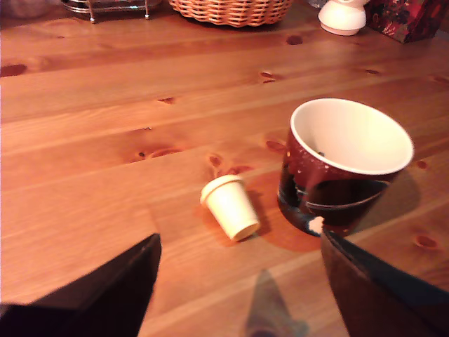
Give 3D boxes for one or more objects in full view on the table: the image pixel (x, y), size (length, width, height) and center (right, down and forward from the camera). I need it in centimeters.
- small beige cup: [226, 196]; [3.9, 3.1, 3.6]; [0.3, 3.3, 23.4] cm

